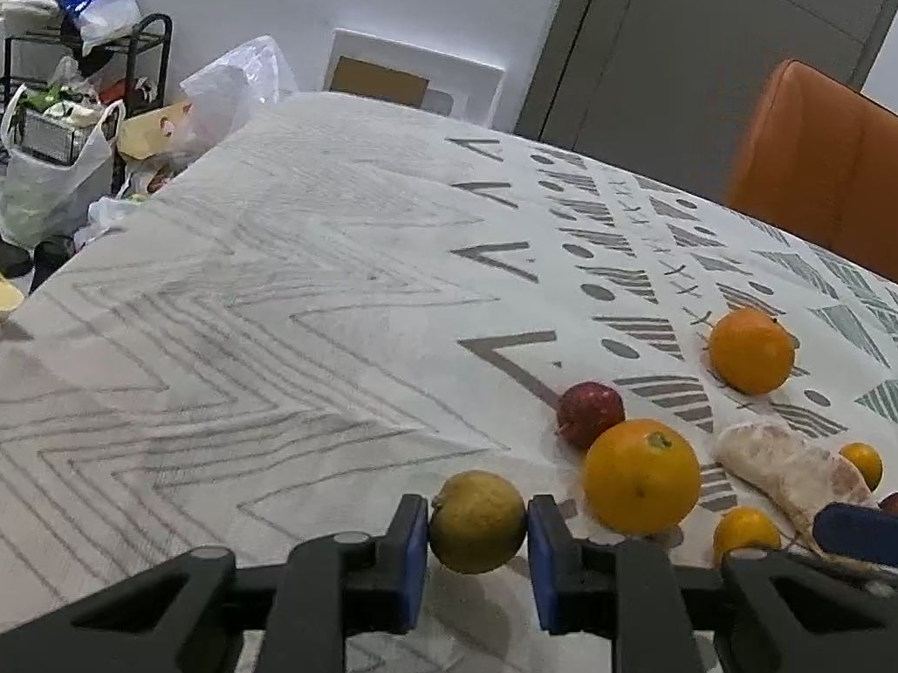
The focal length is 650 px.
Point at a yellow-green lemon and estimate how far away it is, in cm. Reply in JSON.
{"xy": [478, 521], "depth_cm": 13.8}
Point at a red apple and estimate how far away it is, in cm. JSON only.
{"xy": [590, 415], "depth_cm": 22.6}
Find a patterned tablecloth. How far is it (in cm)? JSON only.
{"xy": [243, 333], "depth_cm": 22.1}
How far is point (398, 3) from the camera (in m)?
1.475
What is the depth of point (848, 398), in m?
0.327
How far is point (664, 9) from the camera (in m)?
1.459
